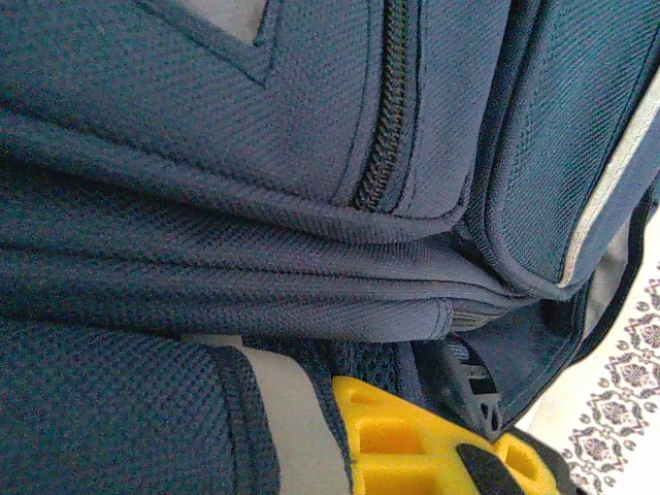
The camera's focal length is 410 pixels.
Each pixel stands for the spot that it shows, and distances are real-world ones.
**Give me the direct distance from the point at (424, 275) to the point at (370, 417).**
approx. 0.039 m

**Depth to the dark zip located at (387, 124), please.**
approx. 0.076 m

**Tell me the distance from the camera to the point at (370, 417).**
approx. 0.072 m

**Depth check: which is nearer the camera, the point at (424, 275) or the point at (118, 233)?**
the point at (118, 233)

**Estimate the distance from the camera to the point at (334, 137).**
approx. 0.072 m

**What's the distance to the point at (293, 284) from the camera position?**
approx. 0.080 m

**How far apart, point to point, are the point at (118, 233) and the dark zip located at (387, 124)?**
approx. 0.050 m

**How far away from the viewer does the point at (319, 91) sit?**
approx. 0.068 m

